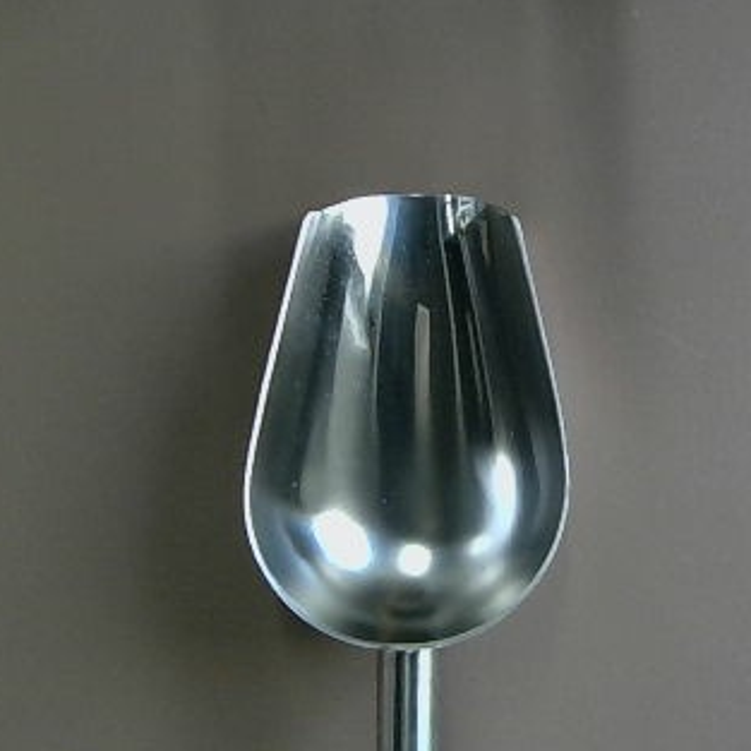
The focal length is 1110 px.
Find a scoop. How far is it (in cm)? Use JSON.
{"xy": [406, 476], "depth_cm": 33.8}
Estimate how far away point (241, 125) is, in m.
0.375
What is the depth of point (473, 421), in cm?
34.1
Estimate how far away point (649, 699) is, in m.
0.364
